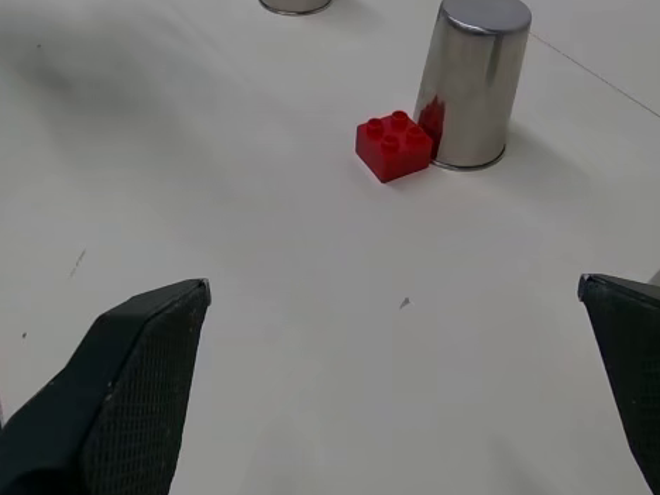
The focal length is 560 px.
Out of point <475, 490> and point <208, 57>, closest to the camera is point <475, 490>.
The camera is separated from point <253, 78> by 35.7 cm.
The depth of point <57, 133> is 31.7 cm.
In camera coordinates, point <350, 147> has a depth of 31.5 cm.
